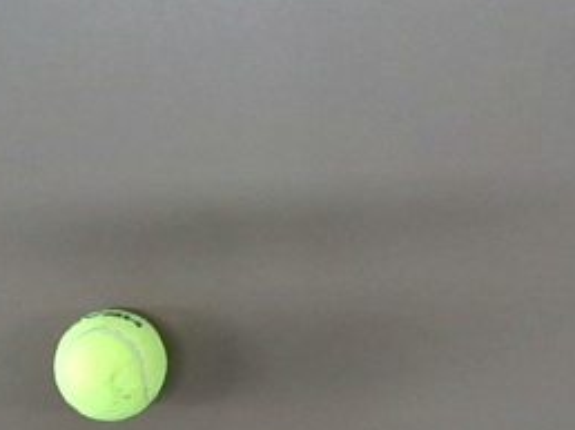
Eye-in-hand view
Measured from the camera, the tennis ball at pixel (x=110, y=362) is 48.2 cm away.
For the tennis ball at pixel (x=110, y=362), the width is 6.4 cm.
